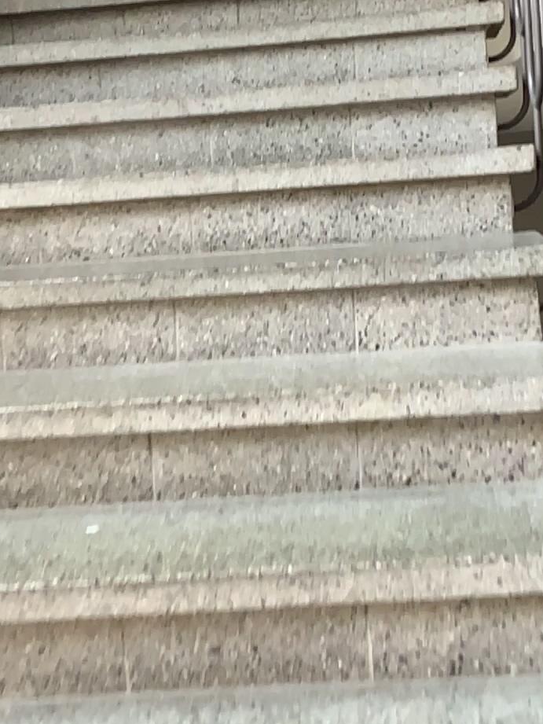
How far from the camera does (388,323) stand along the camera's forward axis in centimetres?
205

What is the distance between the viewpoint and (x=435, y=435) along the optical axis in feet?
6.11

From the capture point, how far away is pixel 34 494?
6.09 feet

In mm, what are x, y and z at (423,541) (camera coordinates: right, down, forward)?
(193, 227, 1619)

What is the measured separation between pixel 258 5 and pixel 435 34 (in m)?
0.47

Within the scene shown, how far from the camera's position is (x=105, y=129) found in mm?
2625

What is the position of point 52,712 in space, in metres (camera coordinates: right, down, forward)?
(-0.26, 0.41, 1.52)

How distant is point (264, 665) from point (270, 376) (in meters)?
0.44

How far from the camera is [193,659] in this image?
5.20 feet

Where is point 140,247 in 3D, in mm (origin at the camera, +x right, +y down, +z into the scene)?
(-237, -209, 2262)

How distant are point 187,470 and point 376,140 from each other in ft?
3.15

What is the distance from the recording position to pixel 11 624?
1606mm

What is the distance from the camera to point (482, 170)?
2413mm

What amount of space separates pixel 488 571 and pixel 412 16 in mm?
1832

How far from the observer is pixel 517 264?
2140 mm

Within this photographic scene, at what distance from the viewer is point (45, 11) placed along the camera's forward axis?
310cm
